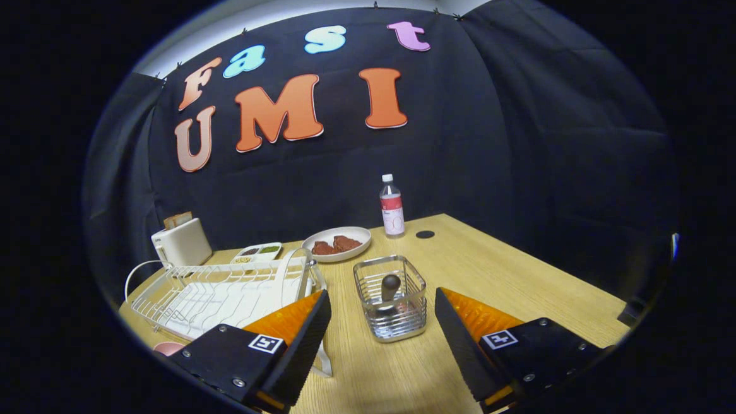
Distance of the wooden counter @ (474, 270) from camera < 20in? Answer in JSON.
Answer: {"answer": true}
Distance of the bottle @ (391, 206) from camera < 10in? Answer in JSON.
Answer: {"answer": false}
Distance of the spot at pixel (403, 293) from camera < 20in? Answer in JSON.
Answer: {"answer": true}
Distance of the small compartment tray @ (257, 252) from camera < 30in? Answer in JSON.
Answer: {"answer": true}
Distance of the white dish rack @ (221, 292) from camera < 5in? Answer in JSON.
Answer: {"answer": false}
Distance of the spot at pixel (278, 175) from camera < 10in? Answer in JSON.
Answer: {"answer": false}
